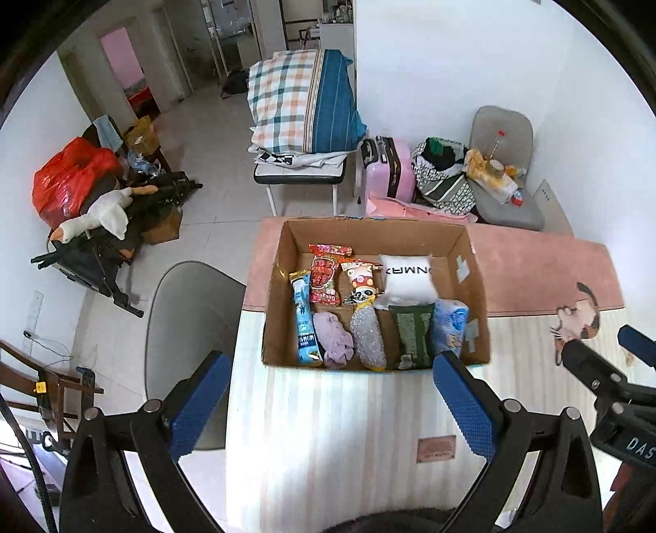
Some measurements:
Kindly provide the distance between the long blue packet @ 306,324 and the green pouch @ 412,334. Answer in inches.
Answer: ~6.6 inches.
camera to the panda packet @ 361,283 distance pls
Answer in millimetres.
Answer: ~425 millimetres.
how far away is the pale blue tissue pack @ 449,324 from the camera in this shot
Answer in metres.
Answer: ~0.349 metres.
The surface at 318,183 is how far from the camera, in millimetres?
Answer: ~1067 millimetres.
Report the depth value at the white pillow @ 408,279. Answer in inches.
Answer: ~16.2 inches.
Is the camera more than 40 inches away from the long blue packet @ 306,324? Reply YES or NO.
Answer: NO.
